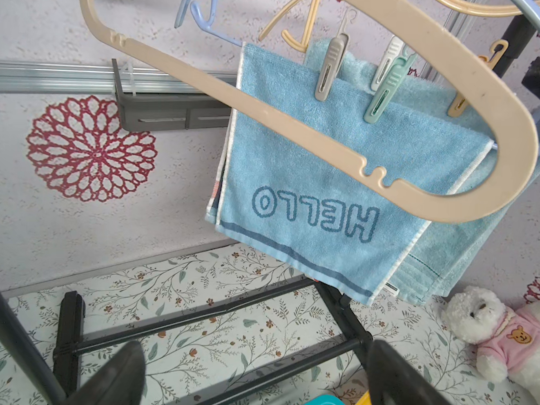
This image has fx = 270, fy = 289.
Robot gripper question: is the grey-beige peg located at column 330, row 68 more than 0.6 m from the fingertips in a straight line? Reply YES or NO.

NO

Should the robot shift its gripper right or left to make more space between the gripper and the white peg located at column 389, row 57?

left

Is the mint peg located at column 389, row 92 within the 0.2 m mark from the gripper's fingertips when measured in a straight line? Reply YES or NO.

NO

